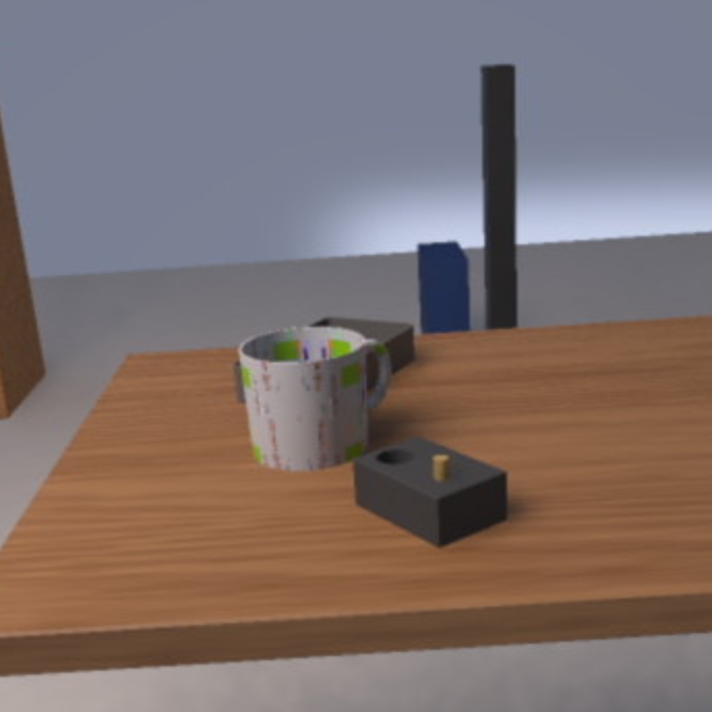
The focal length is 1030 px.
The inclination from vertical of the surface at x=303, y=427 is 2°.
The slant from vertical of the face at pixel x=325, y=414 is 2°.
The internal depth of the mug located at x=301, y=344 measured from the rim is 0.085 metres.
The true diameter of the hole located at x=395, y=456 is 0.027 metres.
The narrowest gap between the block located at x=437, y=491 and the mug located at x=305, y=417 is 0.064 metres.
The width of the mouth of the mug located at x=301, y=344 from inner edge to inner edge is 0.096 metres.
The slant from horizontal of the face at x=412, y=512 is 90°.
